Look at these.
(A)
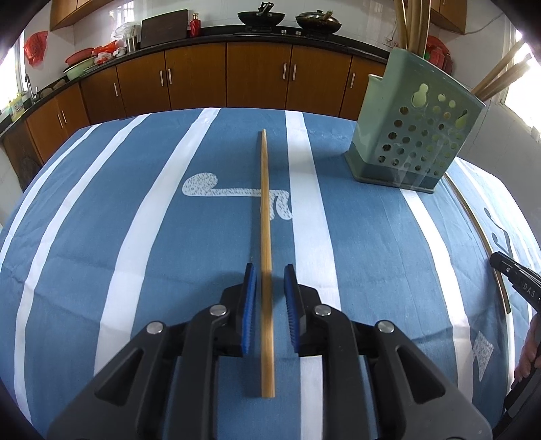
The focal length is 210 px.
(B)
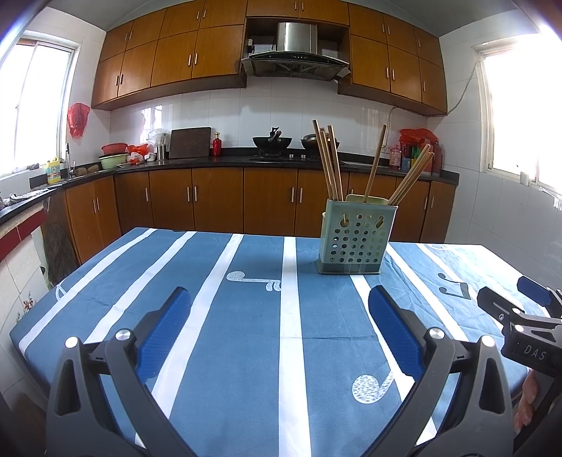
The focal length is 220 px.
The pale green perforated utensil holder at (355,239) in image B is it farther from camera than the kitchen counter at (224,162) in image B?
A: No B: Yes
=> A
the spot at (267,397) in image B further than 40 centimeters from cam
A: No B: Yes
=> A
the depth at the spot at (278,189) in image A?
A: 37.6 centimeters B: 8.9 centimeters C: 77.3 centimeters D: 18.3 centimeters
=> D
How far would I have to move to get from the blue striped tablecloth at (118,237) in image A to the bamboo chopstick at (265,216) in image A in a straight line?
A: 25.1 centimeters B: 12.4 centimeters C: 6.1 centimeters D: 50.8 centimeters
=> B
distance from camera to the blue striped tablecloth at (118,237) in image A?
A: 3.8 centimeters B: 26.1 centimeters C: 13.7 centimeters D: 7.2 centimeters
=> C
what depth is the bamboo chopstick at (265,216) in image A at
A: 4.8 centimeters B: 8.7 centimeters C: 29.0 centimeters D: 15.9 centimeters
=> D
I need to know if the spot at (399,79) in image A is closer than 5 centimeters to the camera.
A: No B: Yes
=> A
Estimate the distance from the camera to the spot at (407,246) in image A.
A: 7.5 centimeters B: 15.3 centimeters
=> B
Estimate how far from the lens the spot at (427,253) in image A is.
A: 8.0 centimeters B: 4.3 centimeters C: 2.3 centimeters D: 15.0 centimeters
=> D
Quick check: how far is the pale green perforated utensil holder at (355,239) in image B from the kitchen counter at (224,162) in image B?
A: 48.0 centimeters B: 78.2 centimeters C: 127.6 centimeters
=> C
